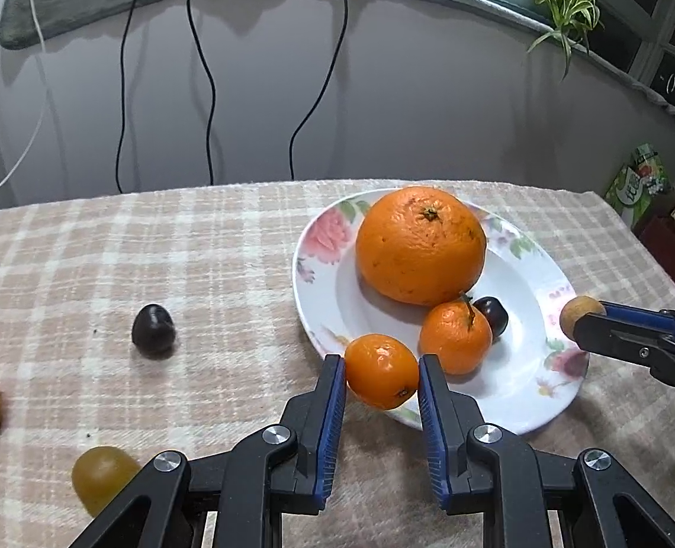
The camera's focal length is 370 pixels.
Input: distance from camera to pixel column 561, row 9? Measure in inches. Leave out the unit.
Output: 11.2
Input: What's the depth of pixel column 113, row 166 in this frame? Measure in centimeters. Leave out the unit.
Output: 39.9
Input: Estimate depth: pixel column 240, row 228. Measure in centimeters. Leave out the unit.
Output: 24.3
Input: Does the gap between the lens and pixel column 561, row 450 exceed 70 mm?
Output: Yes
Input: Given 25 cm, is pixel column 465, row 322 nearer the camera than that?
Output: Yes
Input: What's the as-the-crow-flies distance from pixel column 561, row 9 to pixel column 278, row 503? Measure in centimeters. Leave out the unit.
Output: 50.5
